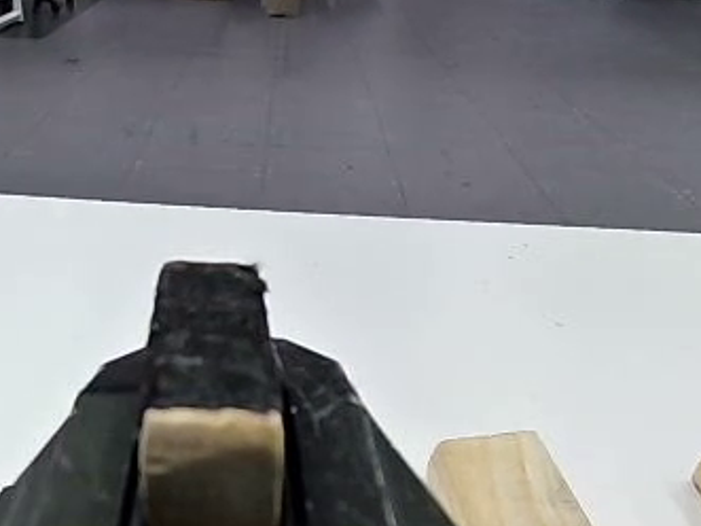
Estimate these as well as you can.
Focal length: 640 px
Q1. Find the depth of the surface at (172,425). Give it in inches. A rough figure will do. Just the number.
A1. 2

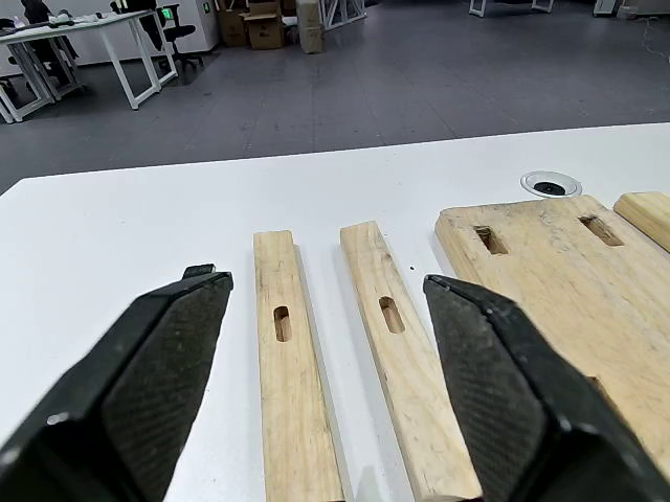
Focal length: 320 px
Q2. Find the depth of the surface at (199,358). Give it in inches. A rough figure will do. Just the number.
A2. 3

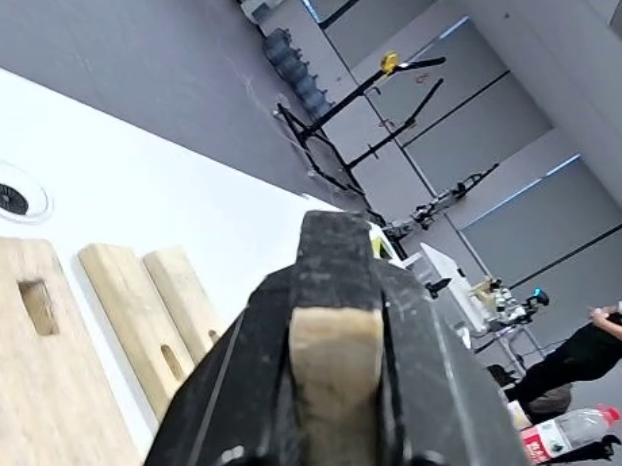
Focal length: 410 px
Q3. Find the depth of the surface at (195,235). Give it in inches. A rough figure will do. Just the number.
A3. 19

